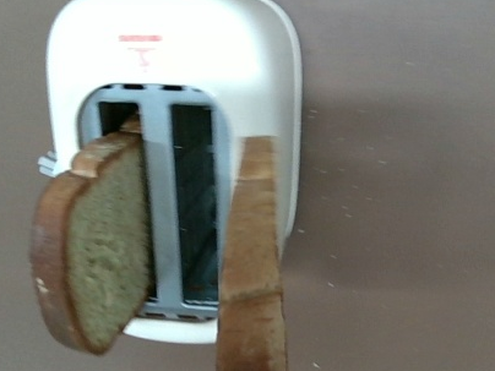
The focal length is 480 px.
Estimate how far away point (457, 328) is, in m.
0.474
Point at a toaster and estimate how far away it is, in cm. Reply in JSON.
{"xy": [197, 54], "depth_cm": 24.3}
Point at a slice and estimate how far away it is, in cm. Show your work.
Position in the image: (91, 261)
Edges: (82, 148), (99, 352)
Size in pixels = sqrt((99 - 82)**2 + (352 - 148)**2) = 205 px
Actual size ~ 10.7 cm
Depth = focal length * actual size / size in pixels = 480 * 10.7 / 205 = 25.1 cm
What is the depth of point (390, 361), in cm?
49.6
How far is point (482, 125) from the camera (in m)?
0.401
